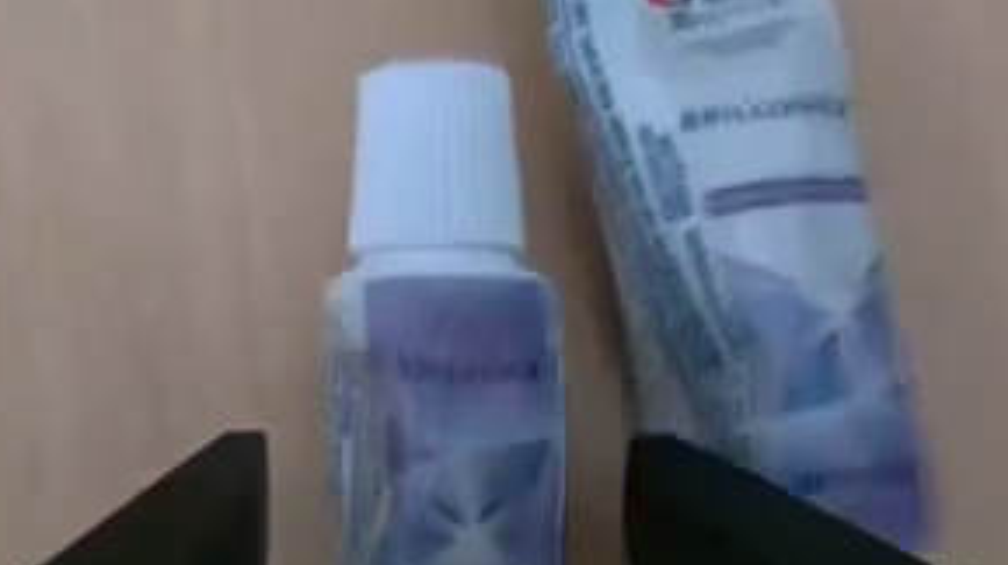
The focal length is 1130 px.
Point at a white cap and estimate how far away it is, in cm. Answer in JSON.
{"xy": [437, 165], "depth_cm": 10.2}
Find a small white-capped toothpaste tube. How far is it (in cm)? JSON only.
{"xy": [702, 61], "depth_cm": 11.0}
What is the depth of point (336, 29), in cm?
12.9
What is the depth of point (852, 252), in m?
0.105
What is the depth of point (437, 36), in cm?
12.9
